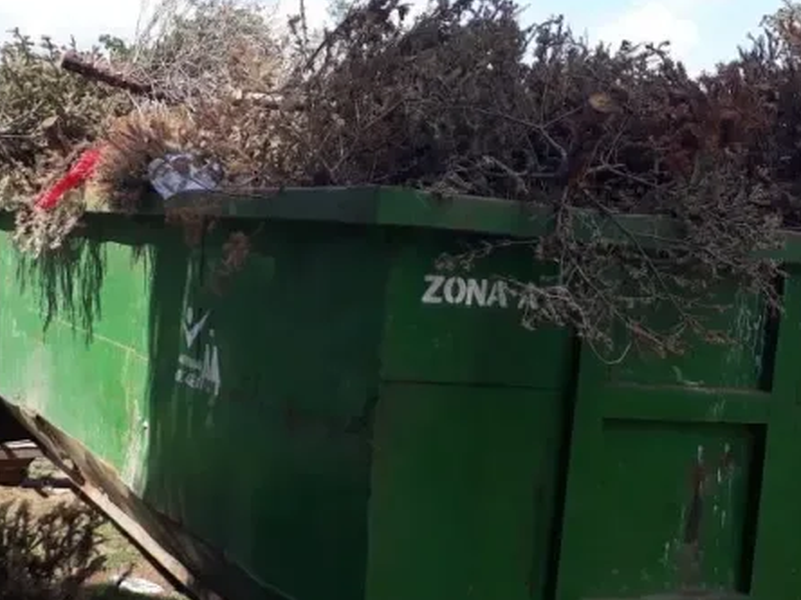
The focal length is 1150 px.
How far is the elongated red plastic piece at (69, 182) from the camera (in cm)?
498.8
